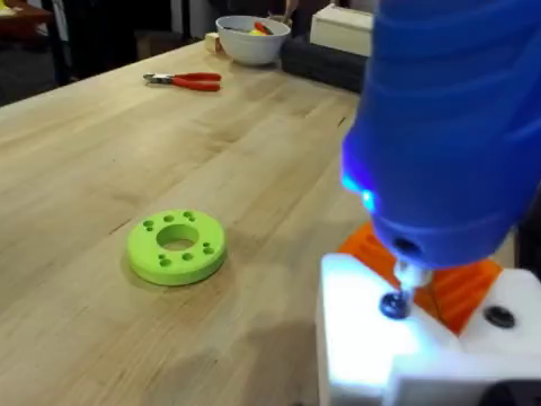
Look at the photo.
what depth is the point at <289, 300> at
362 millimetres.

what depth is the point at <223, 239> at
391 millimetres.

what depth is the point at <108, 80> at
734 millimetres.

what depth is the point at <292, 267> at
395 millimetres.

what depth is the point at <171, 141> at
577 millimetres.

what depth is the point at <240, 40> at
808 millimetres.

